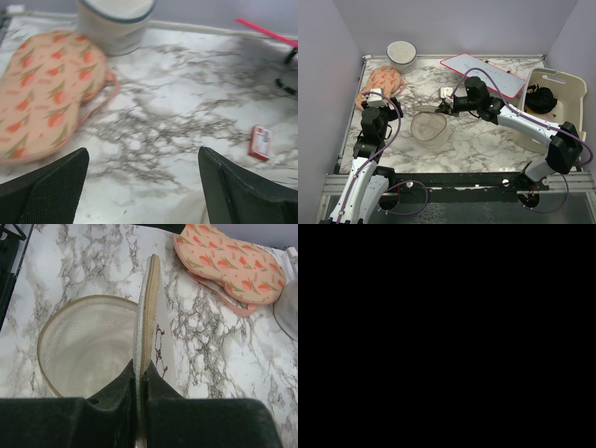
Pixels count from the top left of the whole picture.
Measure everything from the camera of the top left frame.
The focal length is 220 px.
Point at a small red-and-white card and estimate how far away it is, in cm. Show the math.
Position in the image: (261, 142)
Edges: (249, 141), (271, 144)
Span in pixels = √((271 - 249)² + (144 - 141)²) = 22 px
Actual span ≈ 4.4 cm
Distance = focal length · actual span / span in pixels = 220 · 4.4 / 22 = 44.0 cm
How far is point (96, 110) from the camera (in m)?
0.429
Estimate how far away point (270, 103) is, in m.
0.509
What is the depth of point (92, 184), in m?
0.356
